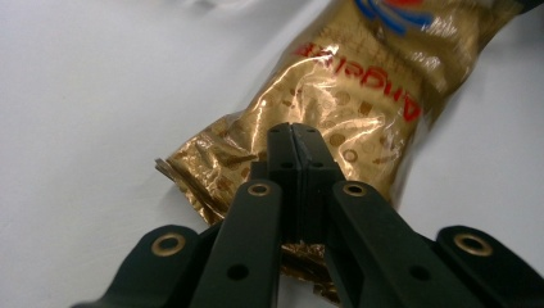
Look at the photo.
**Question:** How much distance separates the camera from the point at (306, 104)? (Unit: centimeters) Number only.
**Answer:** 10.8

**Question:** If you measured from the camera, would the point at (10, 223) or the point at (27, 49) be closer?
**Answer:** point at (10, 223)

**Question:** Based on this photo, what's the distance between the point at (297, 100) and the point at (27, 49)? (Unit: centimeters) Number only.
**Answer:** 17.2

**Question:** the camera and the point at (40, 137) less than 7.3 cm apart? Yes or no?
**Answer:** No.

**Question:** How long would a straight line from the point at (492, 234) to the point at (306, 104) be? (Unit: centimeters) Number only.
**Answer:** 10.4

**Question:** Find the depth of the point at (297, 100). (Unit: centimeters) Number only.
**Answer:** 10.8

